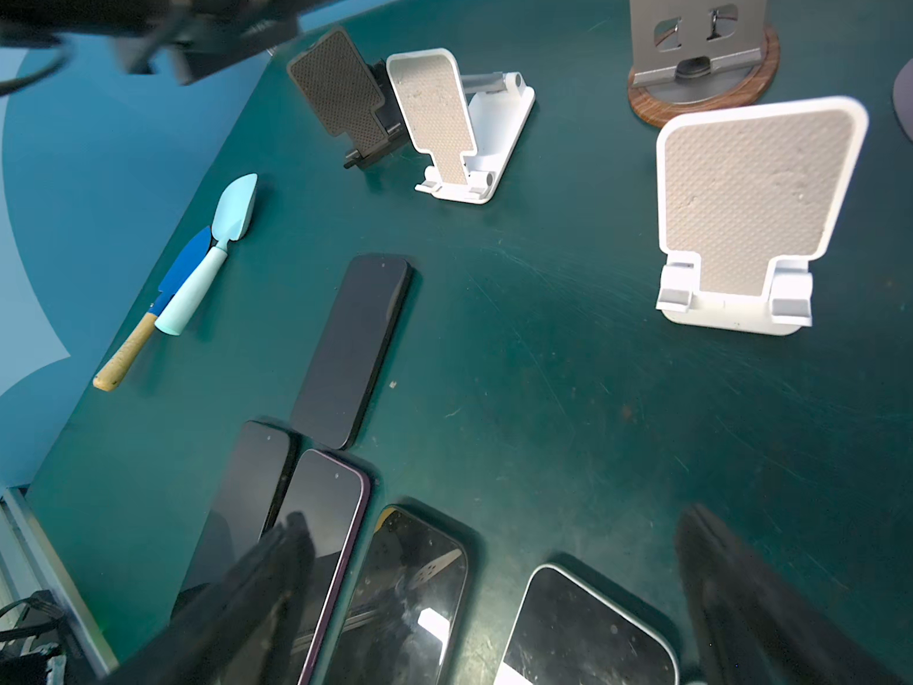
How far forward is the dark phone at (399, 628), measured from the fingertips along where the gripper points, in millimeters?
60 millimeters.
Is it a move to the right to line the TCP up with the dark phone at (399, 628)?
No.
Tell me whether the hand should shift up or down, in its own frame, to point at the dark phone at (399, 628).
Down.
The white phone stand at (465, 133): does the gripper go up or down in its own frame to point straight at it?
Up.
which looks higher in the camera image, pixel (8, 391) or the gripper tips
Pixel (8, 391).
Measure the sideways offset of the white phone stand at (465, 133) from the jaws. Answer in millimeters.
11 millimeters left.
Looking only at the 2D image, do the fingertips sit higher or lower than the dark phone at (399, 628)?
Higher.
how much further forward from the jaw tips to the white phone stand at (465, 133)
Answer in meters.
0.251 meters.
